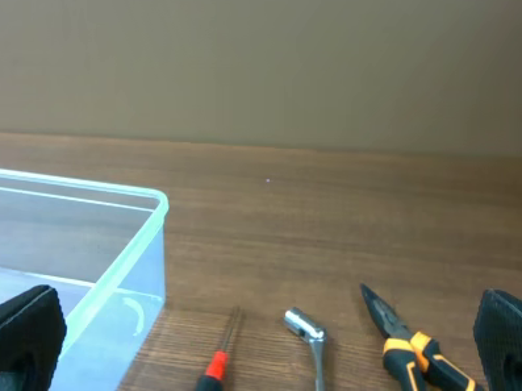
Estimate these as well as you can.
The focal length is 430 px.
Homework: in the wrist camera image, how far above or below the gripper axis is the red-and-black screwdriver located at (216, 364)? down: 175 mm
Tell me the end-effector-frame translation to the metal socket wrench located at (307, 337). right: 26 mm, down: 184 mm, forward: 158 mm
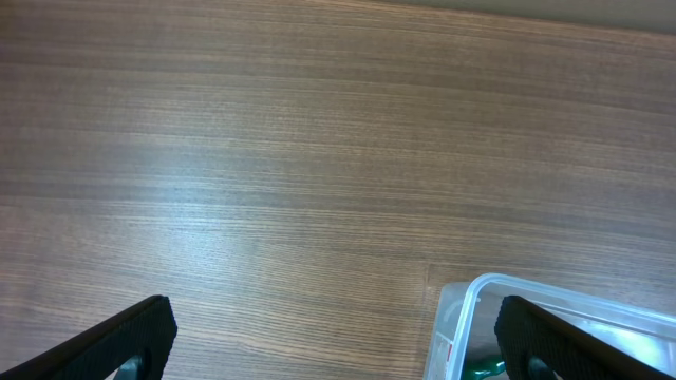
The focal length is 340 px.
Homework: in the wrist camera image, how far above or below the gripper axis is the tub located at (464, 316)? down: 98 mm
